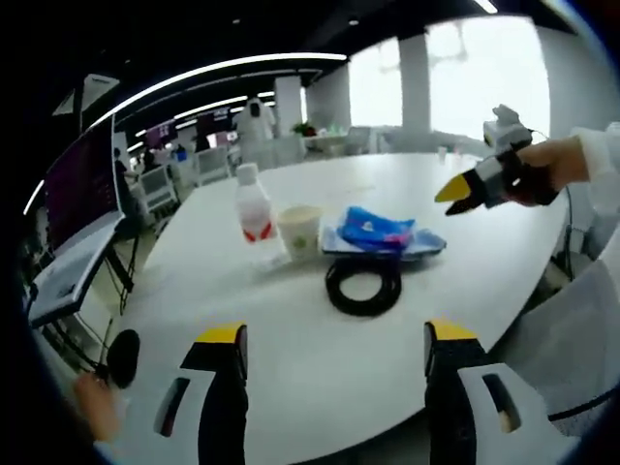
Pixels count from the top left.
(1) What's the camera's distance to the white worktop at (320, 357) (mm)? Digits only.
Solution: 204
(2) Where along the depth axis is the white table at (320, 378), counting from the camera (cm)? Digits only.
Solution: 18.2
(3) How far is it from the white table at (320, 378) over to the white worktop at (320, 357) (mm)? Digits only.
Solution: 26
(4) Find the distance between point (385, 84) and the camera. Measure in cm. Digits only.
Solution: 288.9
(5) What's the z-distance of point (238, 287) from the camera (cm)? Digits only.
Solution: 30.6
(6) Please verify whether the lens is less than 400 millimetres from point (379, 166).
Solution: no
